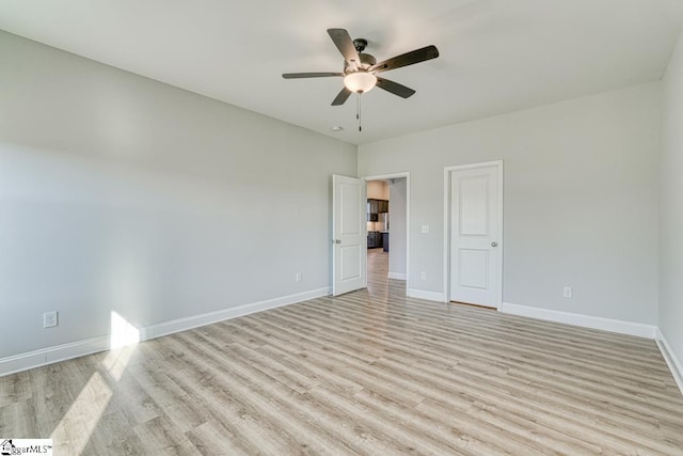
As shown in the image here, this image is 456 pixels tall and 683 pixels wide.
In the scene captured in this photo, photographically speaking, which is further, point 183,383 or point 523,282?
point 523,282

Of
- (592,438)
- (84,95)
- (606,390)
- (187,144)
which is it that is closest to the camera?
(592,438)

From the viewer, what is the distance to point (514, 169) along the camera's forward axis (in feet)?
13.9

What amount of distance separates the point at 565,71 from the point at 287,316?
13.5ft

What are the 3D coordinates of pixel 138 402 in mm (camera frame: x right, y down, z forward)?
(-1408, 1205, 2184)

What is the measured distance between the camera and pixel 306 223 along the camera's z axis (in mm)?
5094

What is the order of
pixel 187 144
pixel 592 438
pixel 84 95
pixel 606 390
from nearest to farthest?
pixel 592 438 < pixel 606 390 < pixel 84 95 < pixel 187 144

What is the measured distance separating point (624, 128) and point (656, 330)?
219cm

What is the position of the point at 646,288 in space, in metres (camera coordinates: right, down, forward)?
(3.27, 0.65, 3.39)

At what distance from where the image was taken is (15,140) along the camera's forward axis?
2.59 meters

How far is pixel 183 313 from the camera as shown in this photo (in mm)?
3643

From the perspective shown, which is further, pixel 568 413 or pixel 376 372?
pixel 376 372

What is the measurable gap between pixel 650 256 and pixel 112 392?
516cm

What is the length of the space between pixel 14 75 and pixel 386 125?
403cm

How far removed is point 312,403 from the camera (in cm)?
218

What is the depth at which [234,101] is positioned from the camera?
12.9 ft

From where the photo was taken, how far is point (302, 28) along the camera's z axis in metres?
2.44

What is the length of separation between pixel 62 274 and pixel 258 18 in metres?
2.76

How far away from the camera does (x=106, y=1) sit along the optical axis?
2184 millimetres

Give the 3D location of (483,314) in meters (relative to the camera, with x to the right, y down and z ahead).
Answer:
(1.92, 1.17, 4.25)

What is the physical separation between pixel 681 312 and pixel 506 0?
265 cm

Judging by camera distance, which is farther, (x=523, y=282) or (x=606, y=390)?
(x=523, y=282)

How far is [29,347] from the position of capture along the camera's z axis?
266 centimetres
